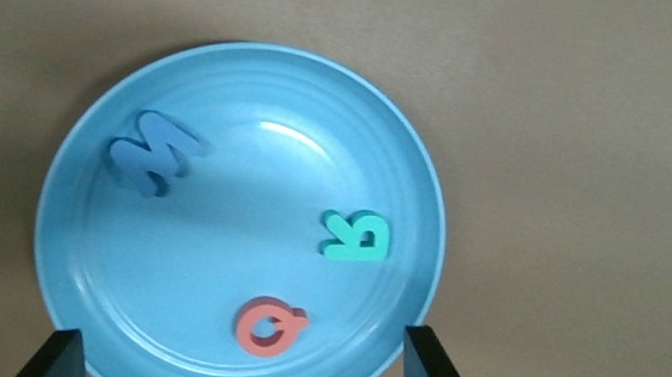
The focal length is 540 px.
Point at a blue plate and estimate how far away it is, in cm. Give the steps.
Location: (236, 233)
Opposite edges: (35, 236), (445, 236)
Size in the image = 445 − 35 = 410 px
Physical size ≈ 19.6 cm
Distance from the camera = focal length × physical size ÷ size in the image = 540 × 19.6 ÷ 410 = 25.8 cm
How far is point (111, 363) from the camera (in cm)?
27.1
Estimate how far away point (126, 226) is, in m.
0.27
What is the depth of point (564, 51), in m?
0.29
